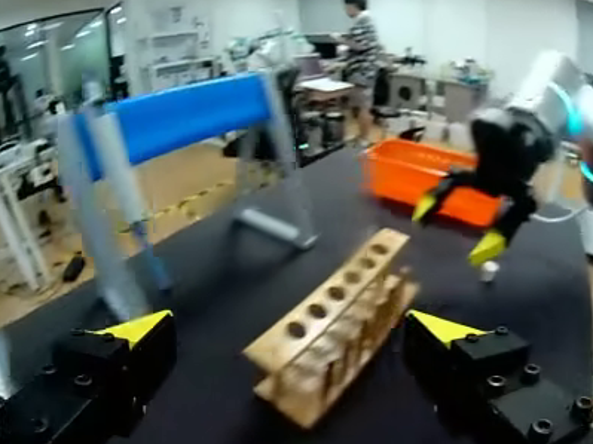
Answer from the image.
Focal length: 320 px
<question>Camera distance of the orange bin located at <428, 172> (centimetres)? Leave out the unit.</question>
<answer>55.3</answer>
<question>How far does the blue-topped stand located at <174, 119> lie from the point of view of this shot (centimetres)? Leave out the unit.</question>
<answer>31.0</answer>
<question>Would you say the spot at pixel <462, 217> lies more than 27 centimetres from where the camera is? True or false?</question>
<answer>True</answer>
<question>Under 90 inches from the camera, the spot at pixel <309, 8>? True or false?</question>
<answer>False</answer>
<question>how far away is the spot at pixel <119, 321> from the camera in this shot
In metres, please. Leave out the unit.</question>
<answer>0.357</answer>
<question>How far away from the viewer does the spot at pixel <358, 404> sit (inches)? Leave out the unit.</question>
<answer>10.9</answer>
